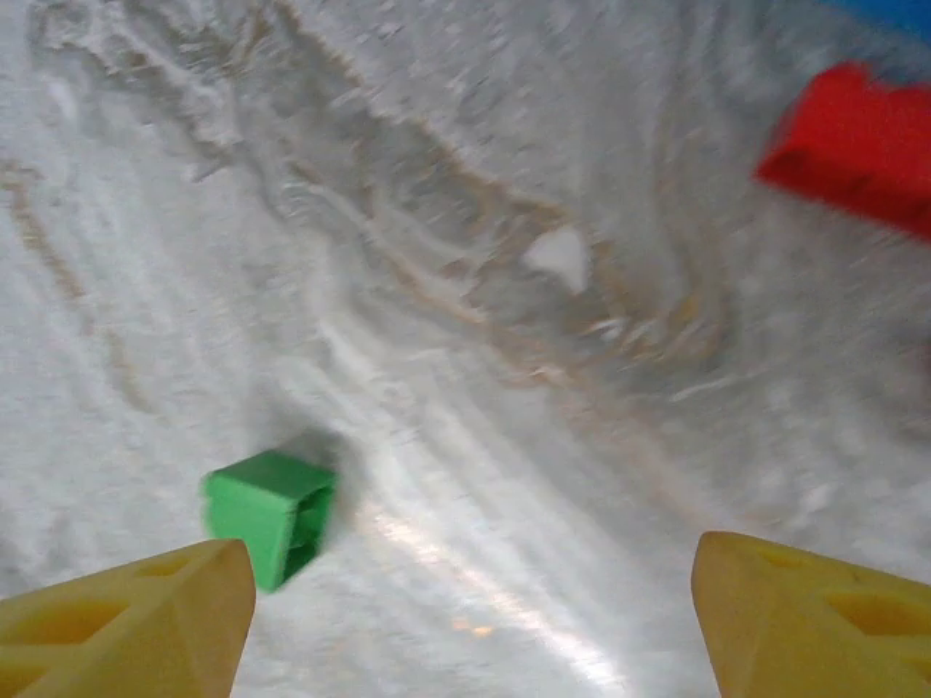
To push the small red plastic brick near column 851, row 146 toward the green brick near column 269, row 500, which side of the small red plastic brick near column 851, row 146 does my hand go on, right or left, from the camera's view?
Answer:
right
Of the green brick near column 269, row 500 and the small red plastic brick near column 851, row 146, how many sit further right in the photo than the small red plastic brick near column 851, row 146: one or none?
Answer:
none
